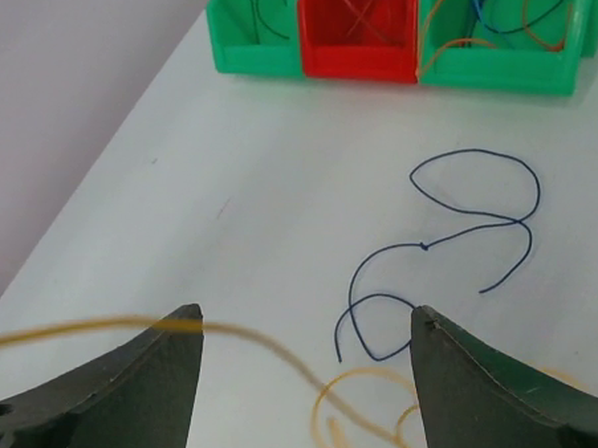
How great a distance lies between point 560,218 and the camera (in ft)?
1.174

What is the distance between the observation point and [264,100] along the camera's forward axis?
56.9 centimetres

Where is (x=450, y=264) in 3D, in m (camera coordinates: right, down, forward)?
(0.112, 0.030, 0.381)

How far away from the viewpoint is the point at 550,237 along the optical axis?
355 millimetres

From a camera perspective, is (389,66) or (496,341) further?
(389,66)

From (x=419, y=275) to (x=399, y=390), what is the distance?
3.43 inches

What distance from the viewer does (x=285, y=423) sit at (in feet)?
1.259

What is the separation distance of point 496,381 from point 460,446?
0.020 m

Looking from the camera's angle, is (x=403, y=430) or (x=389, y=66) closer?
(x=403, y=430)

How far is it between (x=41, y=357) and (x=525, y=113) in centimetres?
53.2

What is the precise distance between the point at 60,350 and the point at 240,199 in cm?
25.3

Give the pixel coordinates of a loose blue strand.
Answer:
[428,245]

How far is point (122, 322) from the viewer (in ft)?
1.698

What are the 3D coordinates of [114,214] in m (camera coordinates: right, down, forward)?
(-0.213, -0.011, 0.606)

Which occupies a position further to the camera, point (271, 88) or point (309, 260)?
point (271, 88)

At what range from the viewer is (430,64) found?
42.2cm

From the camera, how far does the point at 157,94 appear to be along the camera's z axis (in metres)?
0.676

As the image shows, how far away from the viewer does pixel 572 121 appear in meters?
0.388
